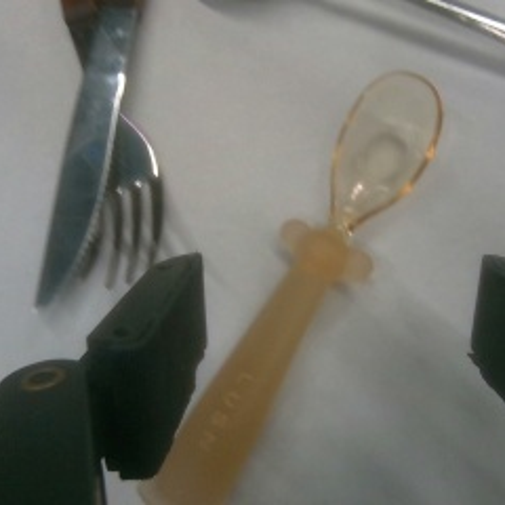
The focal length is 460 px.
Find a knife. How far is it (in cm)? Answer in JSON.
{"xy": [87, 148], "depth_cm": 14.2}
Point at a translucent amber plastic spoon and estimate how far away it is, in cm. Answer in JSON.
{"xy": [348, 226], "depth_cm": 13.1}
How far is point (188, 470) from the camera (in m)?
0.105
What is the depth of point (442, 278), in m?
0.129
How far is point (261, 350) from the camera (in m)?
0.115
